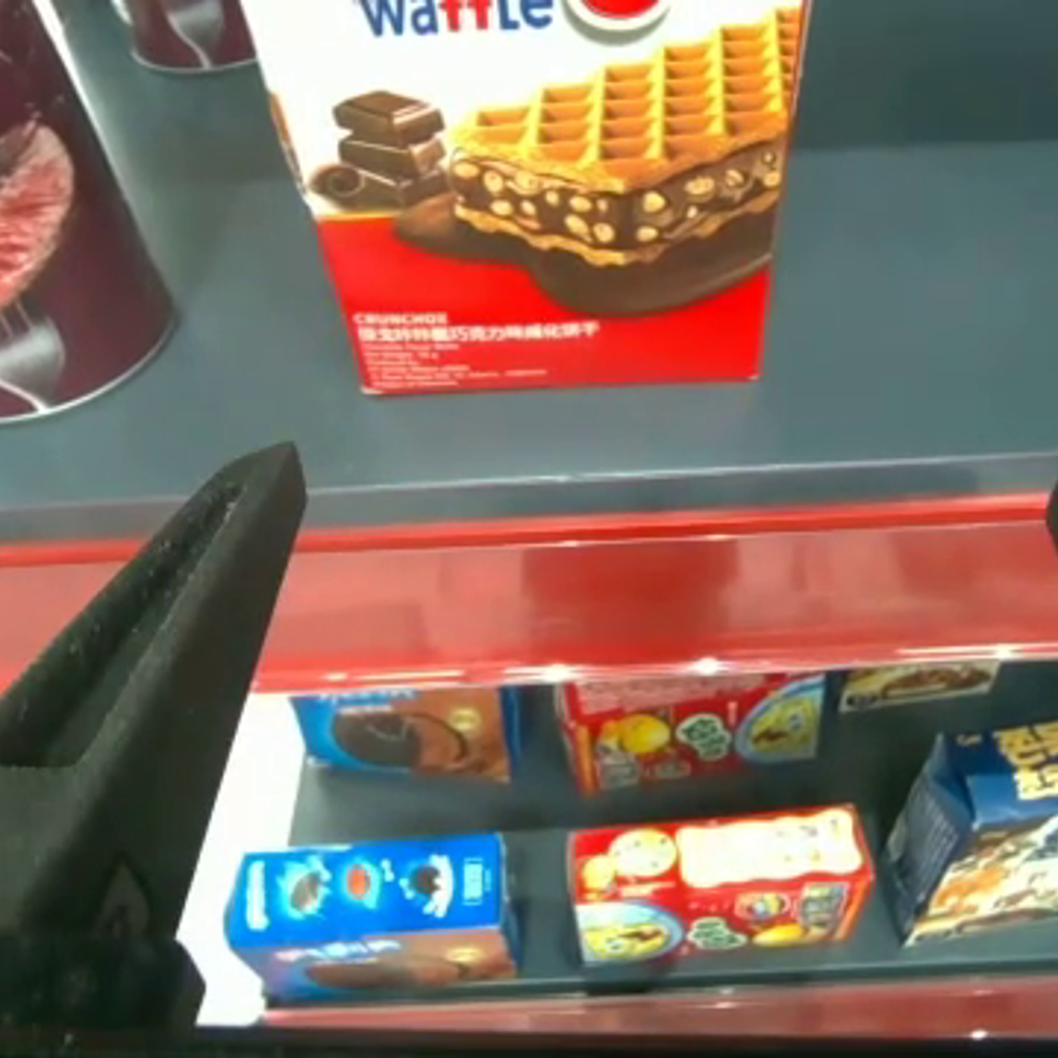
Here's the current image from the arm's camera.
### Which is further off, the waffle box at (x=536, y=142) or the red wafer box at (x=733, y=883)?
The red wafer box is farther.

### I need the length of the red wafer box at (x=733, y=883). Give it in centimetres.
Estimated 14.5cm.

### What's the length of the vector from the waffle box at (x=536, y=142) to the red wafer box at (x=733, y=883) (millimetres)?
Around 374mm, point to point.

